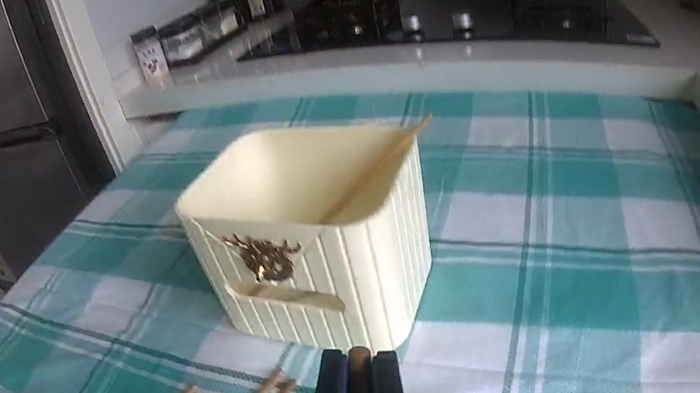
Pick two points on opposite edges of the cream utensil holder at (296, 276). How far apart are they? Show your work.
Physical span ~ 18.0 cm
Edges: (297, 128), (308, 344)
Apparent span = sqrt((308 - 297)**2 + (344 - 128)**2) = 216 px
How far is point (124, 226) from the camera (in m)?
0.579
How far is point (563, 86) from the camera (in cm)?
61.7
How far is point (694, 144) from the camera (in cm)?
48.5
